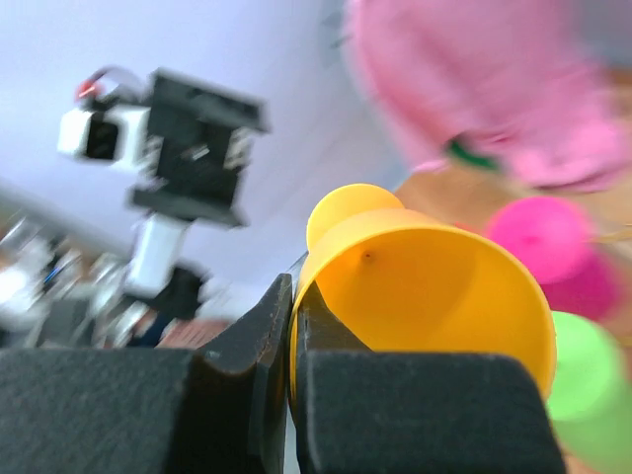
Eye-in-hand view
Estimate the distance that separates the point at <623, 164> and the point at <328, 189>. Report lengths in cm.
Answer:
Looks like 59.6 cm.
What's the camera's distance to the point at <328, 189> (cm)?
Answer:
It's roughly 99.0 cm from the lens.
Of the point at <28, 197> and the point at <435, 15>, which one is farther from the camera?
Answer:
The point at <28, 197> is further away.
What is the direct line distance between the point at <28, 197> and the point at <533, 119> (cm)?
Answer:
They're about 100.3 cm apart.
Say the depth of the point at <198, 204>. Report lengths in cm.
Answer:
I'd say 35.0 cm.
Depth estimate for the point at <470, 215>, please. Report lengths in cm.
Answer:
About 78.3 cm from the camera.
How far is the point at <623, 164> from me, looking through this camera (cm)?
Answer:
61.2 cm from the camera.
